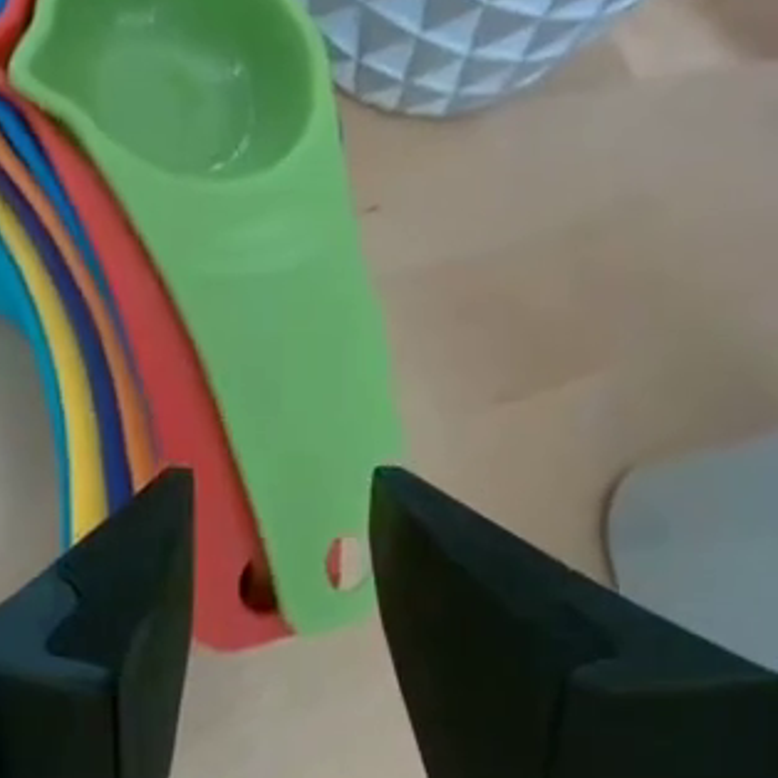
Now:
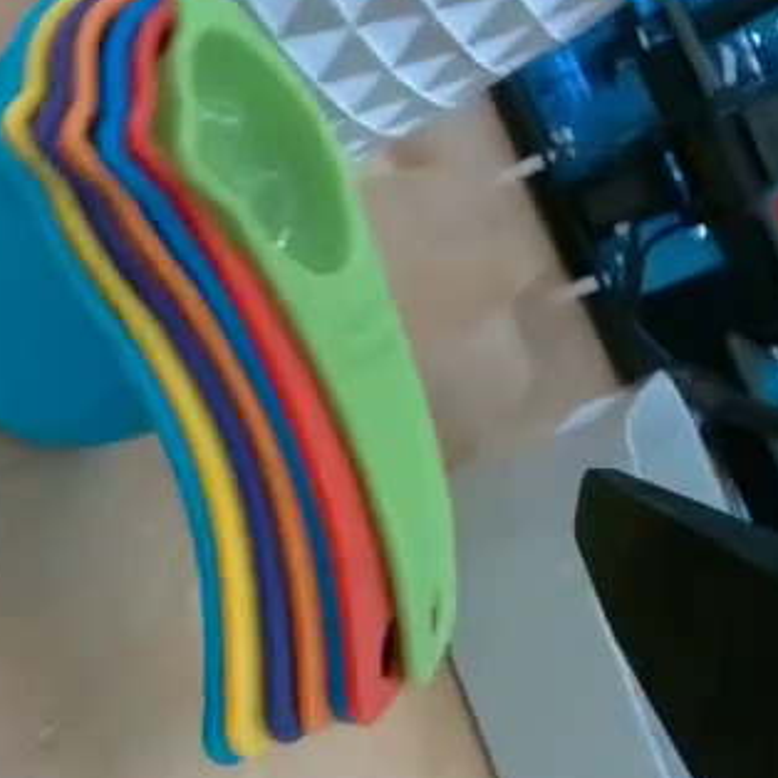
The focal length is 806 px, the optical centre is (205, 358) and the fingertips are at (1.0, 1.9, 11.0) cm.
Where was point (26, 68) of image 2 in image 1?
out of view
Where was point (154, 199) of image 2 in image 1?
[2, 113]
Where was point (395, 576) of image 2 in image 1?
[251, 505]
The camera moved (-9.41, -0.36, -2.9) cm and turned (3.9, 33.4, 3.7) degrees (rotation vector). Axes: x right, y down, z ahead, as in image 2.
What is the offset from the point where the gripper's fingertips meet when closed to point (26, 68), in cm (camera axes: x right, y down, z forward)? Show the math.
Match in image 1: out of view, so can't triangulate
Depth by eye ≈ 12.6 cm
Right of the camera = (x - centre x) * depth / focal length = (26 - 205) * 12.6 / 806 = -2.8 cm
Down from the camera = (y - centre y) * depth / focal length = (68 - 358) * 12.6 / 806 = -4.5 cm
Offset = (right, down, depth) - fingertips = (-2.8, -4.5, 12.6) - (1.0, 1.9, 11.0) = (-3.8, -6.4, 1.6) cm
If I closed now, would that point be between the fingertips? no
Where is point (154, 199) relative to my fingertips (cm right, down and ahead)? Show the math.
Match in image 1: (2, 113)
Lens distortion: small
Corrected for the turn = (2, 113) rotated by (-3.9, -33.4, -3.7) degrees = (-685, 119)
Disparity in x = -685 - 154 = -839 px
Pixels from centre = -685 - 205 = -890 px
Depth = (focal length * move right - pixels from centre * move ahead) / disparity = (806 * (-9.41) - (-890) * (-2.9)) / (-839) = (-7584.46 - 2581) / (-839) = -10165.46 / (-839) = 12.1 cm
Right of the camera = (x - centre x) * depth / focal length = (154 - 205) * 12.1 / 806 = -0.8 cm
Down from the camera = (y - centre y) * depth / focal length = (199 - 358) * 12.1 / 806 = -2.4 cm
Offset = (right, down, depth) - fingertips = (-0.8, -2.4, 12.1) - (1.0, 1.9, 11.0) = (-1.8, -4.3, 1.1) cm
If I closed now, would that point be between the fingertips? no
